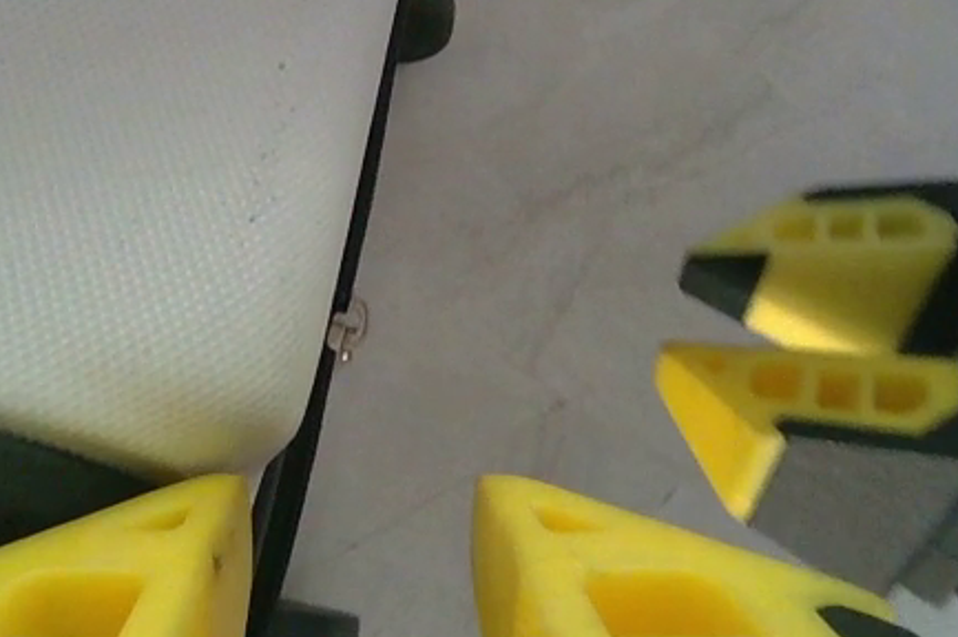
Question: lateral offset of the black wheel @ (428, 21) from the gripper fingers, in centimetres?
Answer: right by 2.8

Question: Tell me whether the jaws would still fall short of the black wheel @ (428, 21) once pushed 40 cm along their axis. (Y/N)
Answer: N

